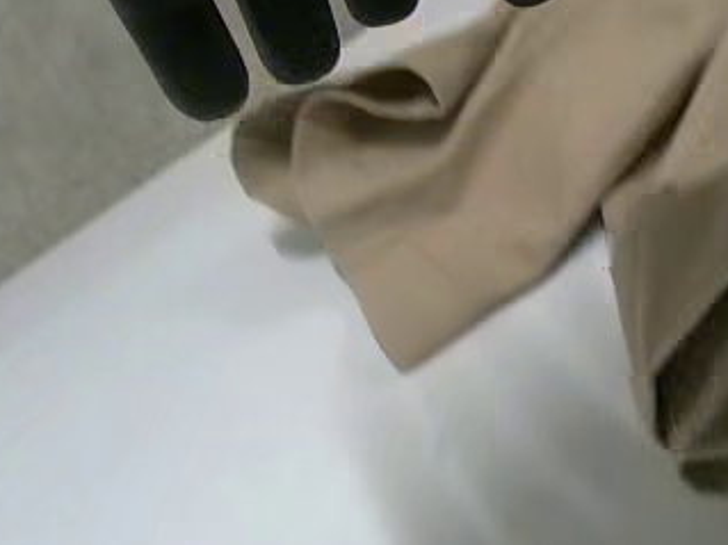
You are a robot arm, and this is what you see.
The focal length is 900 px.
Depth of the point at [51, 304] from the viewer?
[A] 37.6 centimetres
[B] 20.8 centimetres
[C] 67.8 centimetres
[C]
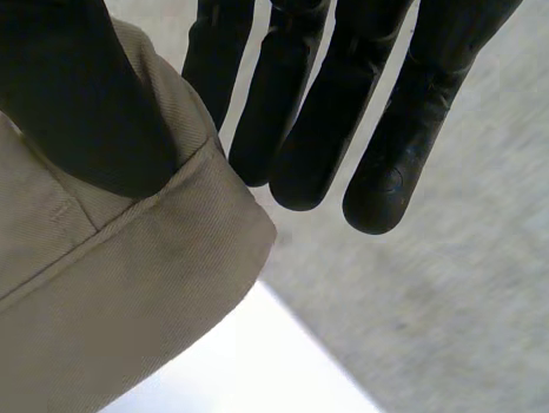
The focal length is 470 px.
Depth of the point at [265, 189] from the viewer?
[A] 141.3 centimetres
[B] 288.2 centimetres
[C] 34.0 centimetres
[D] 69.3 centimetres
[D]
